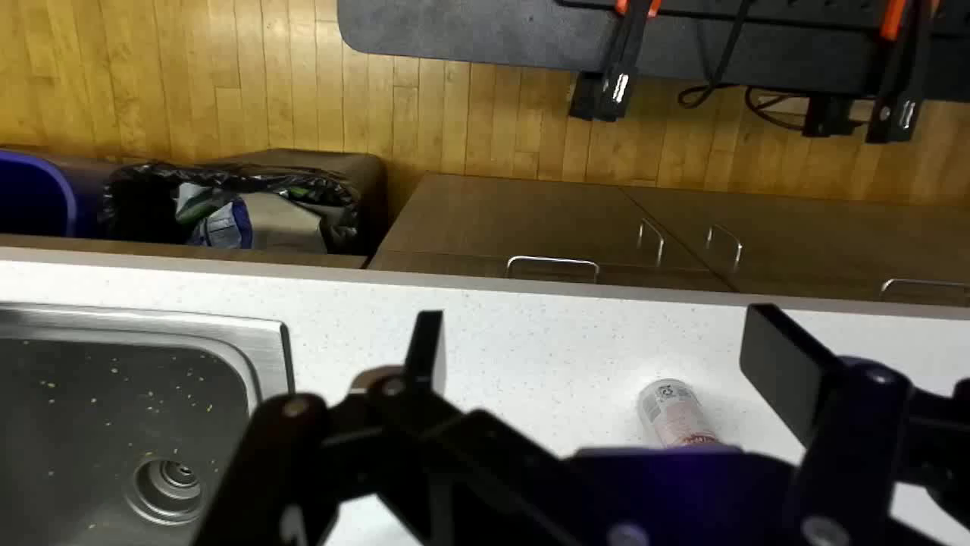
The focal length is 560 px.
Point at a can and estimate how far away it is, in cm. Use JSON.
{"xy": [668, 406], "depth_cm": 50.6}
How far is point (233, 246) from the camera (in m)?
0.938
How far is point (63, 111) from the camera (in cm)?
130.1
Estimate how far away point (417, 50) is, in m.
0.452
